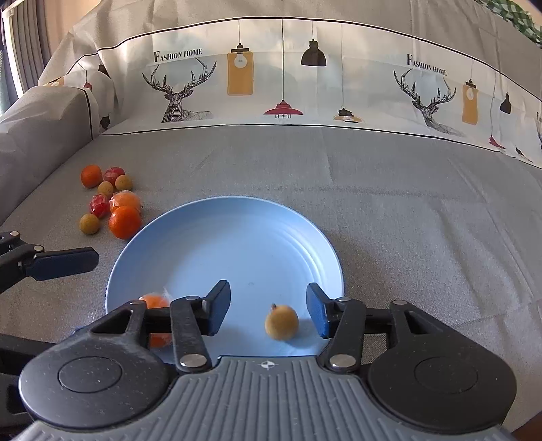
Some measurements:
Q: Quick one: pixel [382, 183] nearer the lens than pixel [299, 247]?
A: no
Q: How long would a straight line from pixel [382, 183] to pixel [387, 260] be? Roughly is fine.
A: approx. 14 centimeters
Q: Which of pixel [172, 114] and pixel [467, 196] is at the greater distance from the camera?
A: pixel [172, 114]
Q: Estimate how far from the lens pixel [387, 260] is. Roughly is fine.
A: approx. 24 centimeters
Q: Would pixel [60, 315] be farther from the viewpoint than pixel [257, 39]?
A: no
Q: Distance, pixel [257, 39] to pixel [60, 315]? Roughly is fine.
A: approx. 62 centimeters
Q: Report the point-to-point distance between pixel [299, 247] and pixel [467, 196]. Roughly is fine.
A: approx. 30 centimeters
